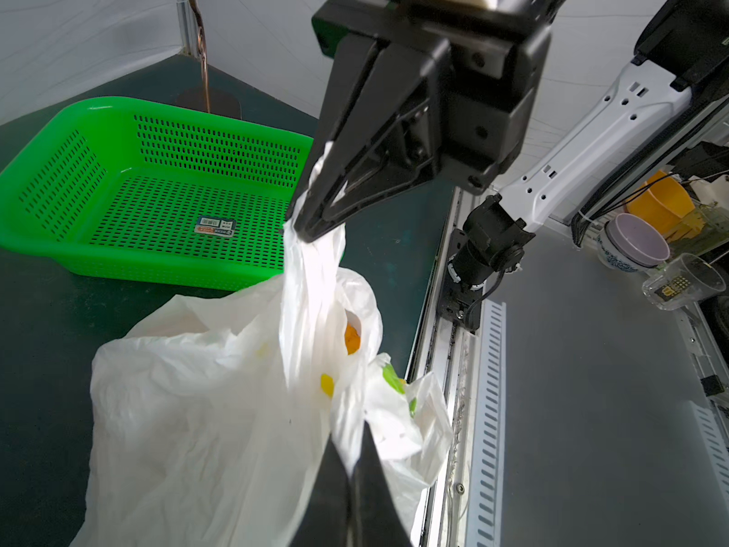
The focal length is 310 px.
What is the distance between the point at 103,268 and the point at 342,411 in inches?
15.05

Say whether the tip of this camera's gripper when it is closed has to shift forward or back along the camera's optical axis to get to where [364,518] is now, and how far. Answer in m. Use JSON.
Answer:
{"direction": "back", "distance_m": 0.035}

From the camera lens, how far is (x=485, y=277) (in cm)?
50.3

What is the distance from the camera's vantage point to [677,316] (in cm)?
66.3

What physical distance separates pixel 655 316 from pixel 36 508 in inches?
37.37

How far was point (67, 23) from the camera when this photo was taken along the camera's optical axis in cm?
48.7

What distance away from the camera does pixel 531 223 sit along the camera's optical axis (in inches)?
15.52

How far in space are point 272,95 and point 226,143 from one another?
1.090 feet

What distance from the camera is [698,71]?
0.284m

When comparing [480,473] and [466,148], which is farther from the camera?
[480,473]

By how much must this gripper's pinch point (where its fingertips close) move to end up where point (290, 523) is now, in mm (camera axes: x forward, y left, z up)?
(21, 23, -40)

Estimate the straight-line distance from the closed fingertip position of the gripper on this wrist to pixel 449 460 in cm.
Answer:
33.8

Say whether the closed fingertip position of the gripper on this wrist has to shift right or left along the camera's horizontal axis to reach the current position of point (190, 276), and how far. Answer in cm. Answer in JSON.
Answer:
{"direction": "left", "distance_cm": 20.0}

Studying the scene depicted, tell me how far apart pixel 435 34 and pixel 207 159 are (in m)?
0.458

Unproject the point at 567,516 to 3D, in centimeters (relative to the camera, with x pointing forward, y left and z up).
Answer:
(38.2, -23.8, -26.9)

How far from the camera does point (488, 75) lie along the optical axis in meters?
0.122

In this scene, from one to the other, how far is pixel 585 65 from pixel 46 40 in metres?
0.909

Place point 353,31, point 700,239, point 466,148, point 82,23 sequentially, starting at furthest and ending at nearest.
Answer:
point 700,239 > point 82,23 > point 466,148 > point 353,31

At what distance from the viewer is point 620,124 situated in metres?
0.325

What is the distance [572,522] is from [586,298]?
371 mm

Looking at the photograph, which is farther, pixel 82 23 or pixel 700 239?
pixel 700 239

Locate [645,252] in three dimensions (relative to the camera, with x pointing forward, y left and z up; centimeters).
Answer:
(61.7, -54.1, 3.8)

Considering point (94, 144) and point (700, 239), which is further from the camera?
point (700, 239)

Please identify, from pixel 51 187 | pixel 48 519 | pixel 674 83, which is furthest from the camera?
pixel 51 187

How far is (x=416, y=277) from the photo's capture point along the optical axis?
51.7 cm

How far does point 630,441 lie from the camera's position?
465mm

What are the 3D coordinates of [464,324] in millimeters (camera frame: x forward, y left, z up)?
(480, -152, -73)
